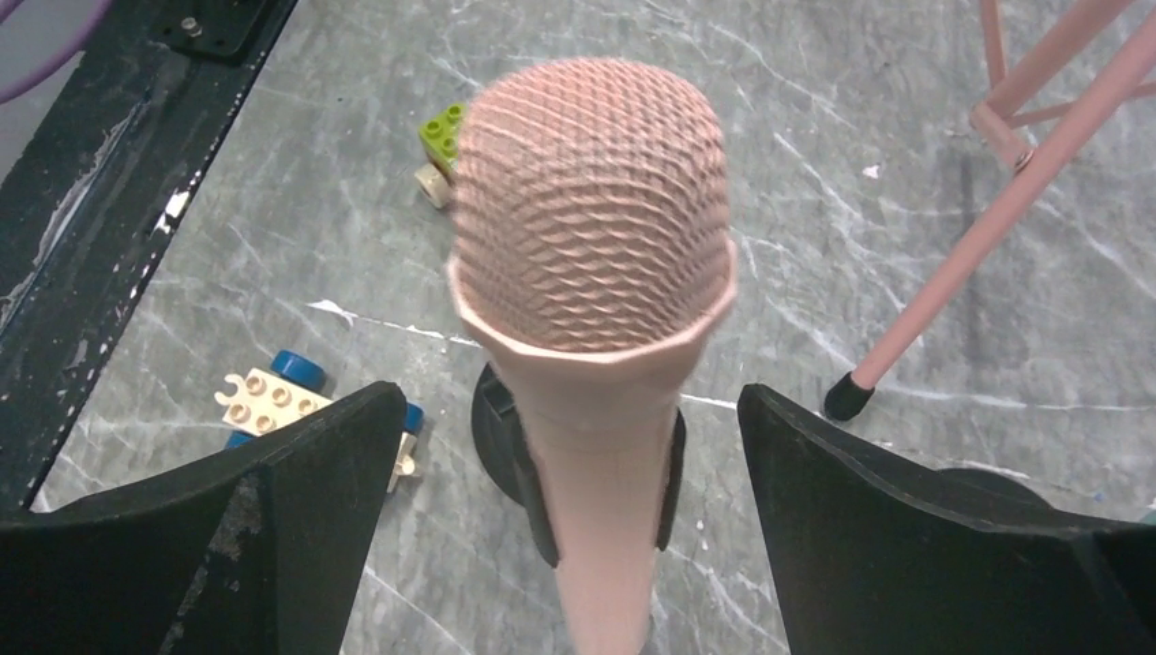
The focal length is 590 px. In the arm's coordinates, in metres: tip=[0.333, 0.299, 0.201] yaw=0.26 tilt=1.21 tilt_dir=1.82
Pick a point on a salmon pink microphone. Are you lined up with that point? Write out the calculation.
Salmon pink microphone: pixel (592, 259)
Spot straight below the gripper: (566, 399)
Offset right in the picture: about 0.006 m
Offset up in the picture: about 0.004 m
Picture right, in the arm's axes = (cos(yaw), sin(yaw)) = (cos(0.26), sin(0.26)) = (0.966, 0.257)
Picture up, in the arm's axes = (-sin(yaw), cos(yaw)) = (-0.257, 0.966)
Move = offset right * picture right + offset up * picture up = 0.006 * (0.966, 0.257) + 0.004 * (-0.257, 0.966) = (0.005, 0.005) m
Goal = tip + move = (0.333, 0.299) + (0.005, 0.005) = (0.338, 0.304) m
Distance to move = sqrt(0.005^2 + 0.005^2) = 0.007 m
Lined up (within 0.02 m)? 0.007 < 0.02, so yes
